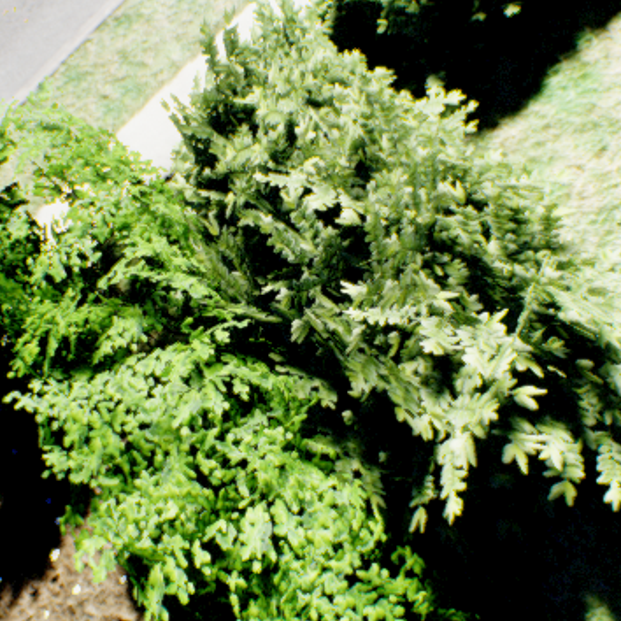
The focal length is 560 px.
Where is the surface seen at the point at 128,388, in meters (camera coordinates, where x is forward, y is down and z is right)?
(2.84, 0.41, -0.95)

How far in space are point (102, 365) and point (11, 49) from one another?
730 centimetres

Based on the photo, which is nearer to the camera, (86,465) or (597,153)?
(86,465)

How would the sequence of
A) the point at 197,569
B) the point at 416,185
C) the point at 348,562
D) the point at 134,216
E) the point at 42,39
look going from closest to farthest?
the point at 348,562
the point at 197,569
the point at 416,185
the point at 134,216
the point at 42,39

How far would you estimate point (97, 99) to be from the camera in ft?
22.0

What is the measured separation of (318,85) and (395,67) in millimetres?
1037

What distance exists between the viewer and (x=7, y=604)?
4742mm

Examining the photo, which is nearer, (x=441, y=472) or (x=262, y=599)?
(x=262, y=599)

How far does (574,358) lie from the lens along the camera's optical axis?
3.28 meters

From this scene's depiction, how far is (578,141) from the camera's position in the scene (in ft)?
14.3

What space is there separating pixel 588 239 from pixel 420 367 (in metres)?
1.83

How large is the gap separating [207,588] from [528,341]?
196 centimetres

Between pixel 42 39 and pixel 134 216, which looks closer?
pixel 134 216

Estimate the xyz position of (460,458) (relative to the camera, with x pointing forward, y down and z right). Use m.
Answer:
(2.70, 0.70, 0.69)

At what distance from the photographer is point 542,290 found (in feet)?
9.49

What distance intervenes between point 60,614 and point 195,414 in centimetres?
320

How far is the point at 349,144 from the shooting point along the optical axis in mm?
3800

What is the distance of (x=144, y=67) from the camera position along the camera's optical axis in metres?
6.55

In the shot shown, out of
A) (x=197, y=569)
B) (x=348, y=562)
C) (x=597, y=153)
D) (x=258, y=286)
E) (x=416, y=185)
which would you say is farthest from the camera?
(x=597, y=153)

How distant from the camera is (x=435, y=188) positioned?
332 centimetres

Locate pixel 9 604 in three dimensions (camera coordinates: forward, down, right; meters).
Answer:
(4.74, 2.59, -2.66)

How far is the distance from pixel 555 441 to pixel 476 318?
71 centimetres

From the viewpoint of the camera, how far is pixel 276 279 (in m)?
3.89
